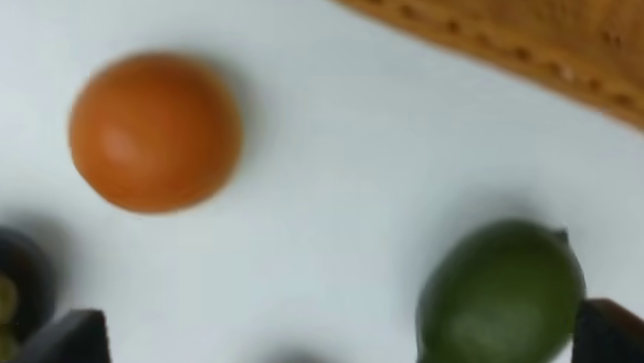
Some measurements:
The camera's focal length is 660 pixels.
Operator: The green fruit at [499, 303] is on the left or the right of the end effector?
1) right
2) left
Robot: 1) right
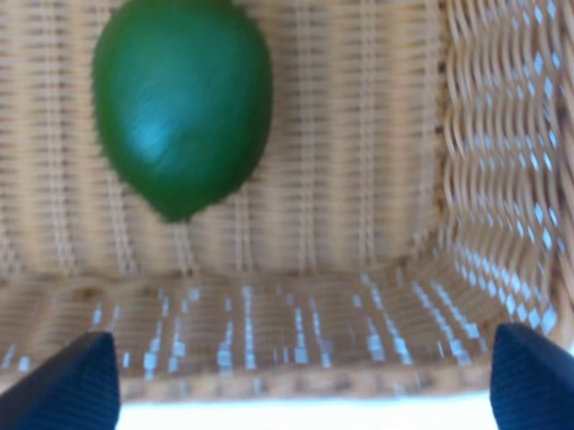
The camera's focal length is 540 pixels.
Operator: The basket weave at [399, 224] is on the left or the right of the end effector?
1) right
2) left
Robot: 1) right
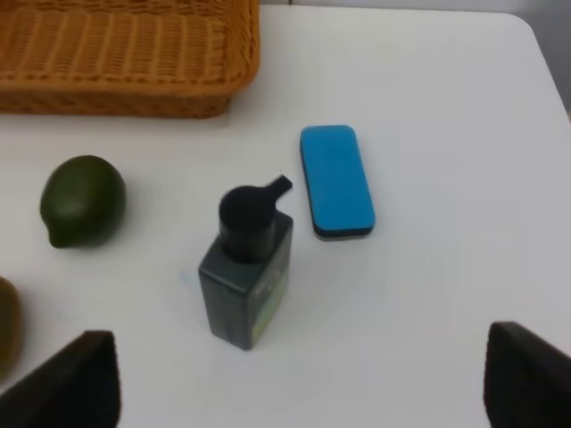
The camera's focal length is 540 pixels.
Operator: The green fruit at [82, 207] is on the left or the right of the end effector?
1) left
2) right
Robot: 1) left
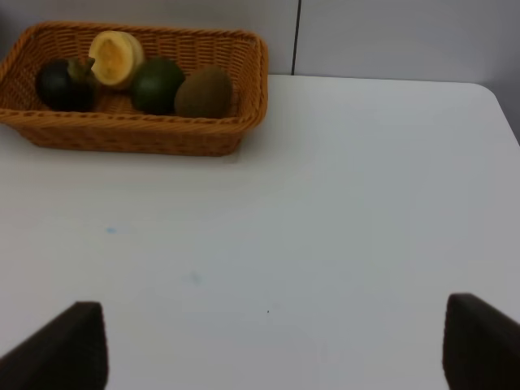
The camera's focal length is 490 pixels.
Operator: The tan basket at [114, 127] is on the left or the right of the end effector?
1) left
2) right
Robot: 1) left
